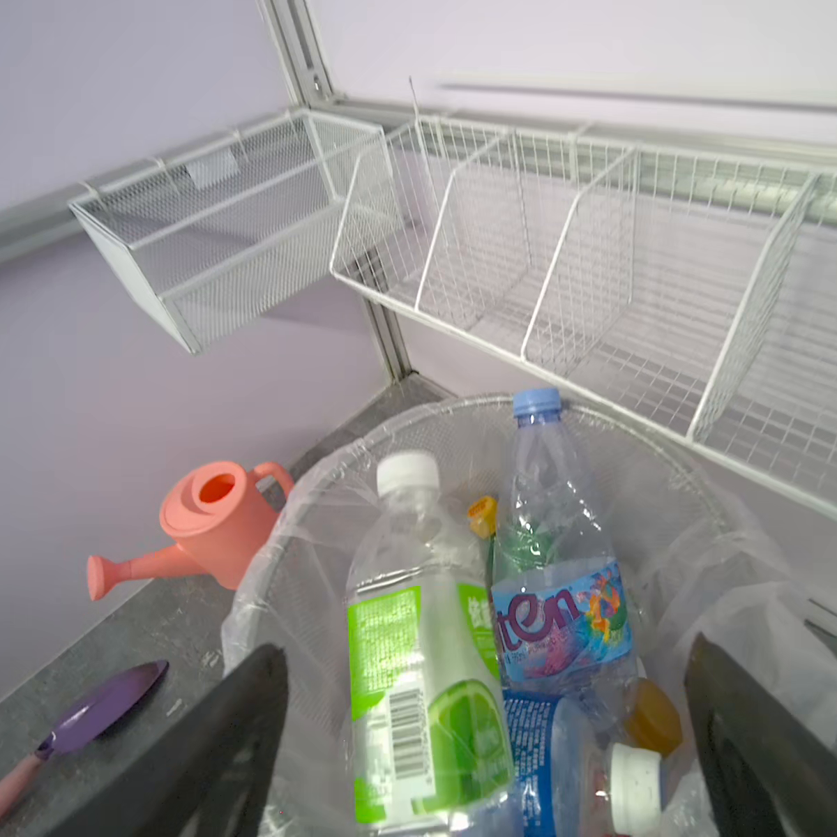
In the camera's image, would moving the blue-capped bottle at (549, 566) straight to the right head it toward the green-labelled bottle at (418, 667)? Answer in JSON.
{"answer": "no"}
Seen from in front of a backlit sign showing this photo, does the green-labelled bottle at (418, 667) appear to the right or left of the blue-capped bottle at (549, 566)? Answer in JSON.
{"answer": "left"}
